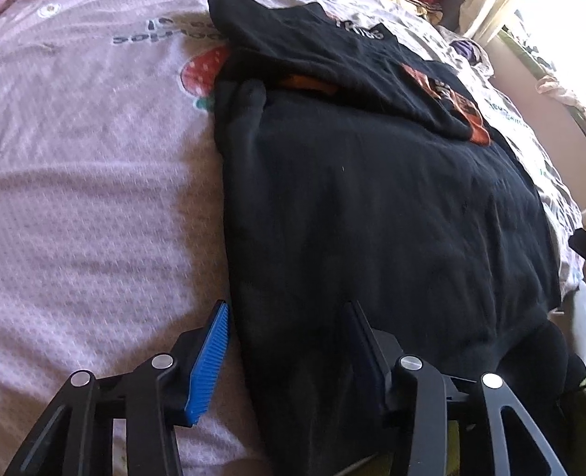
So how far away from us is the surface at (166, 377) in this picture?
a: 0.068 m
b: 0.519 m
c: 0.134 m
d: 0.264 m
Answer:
a
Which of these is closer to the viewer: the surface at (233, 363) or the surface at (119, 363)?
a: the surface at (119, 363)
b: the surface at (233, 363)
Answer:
a
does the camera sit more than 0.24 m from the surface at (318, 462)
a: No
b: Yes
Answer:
a
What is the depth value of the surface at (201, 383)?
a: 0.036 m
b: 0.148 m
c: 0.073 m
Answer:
c
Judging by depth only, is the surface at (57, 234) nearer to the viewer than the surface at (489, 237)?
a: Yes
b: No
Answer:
a
